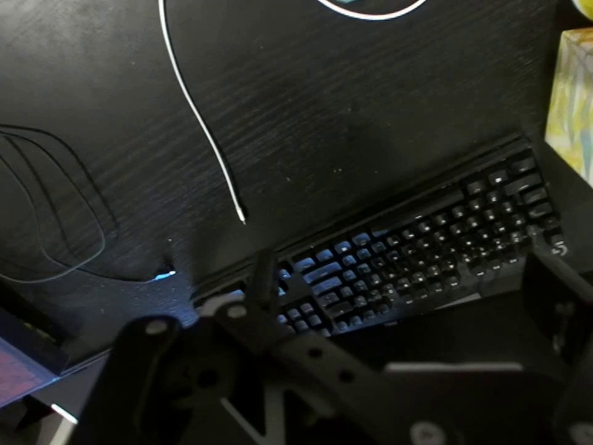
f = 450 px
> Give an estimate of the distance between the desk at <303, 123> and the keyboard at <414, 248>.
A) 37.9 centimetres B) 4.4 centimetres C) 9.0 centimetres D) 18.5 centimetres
D)
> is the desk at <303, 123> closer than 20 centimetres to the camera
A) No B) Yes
A)
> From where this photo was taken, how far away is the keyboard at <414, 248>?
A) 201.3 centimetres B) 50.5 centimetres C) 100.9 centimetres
B)
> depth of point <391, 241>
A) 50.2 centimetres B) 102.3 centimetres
A)
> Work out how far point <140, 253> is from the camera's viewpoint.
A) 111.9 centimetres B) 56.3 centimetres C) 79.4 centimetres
B)
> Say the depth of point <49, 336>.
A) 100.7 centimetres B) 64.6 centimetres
B)
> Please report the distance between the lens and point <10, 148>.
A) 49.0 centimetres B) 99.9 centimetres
A)
